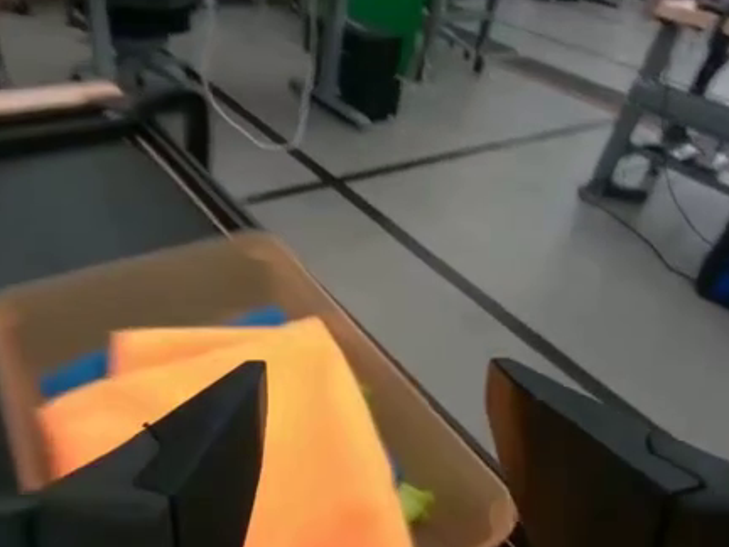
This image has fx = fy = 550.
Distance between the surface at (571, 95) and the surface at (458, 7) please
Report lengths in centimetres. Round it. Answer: 97
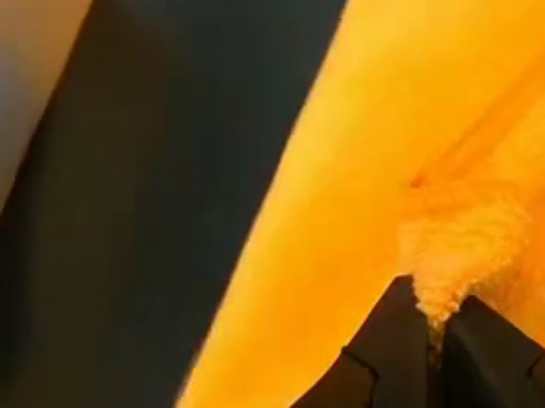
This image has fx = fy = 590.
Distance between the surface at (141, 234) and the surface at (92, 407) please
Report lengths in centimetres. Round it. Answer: 6
